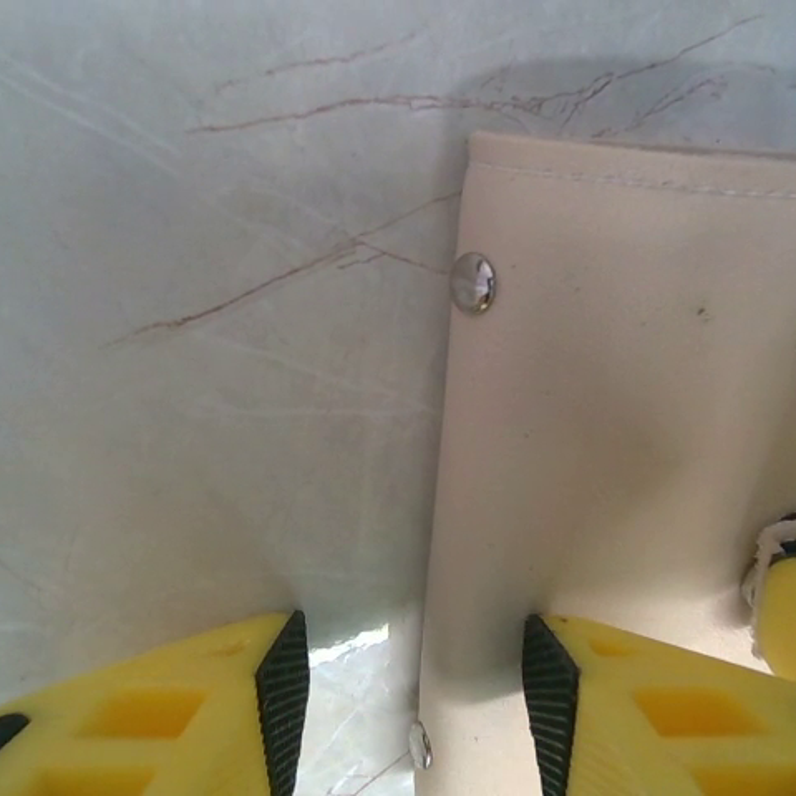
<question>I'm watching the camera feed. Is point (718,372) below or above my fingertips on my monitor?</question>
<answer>above</answer>
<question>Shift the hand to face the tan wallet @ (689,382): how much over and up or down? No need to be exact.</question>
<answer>right 33 mm, up 40 mm</answer>
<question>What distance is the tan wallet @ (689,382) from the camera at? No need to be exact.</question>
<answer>approximately 79 mm</answer>
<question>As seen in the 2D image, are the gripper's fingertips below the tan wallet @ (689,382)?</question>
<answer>yes</answer>
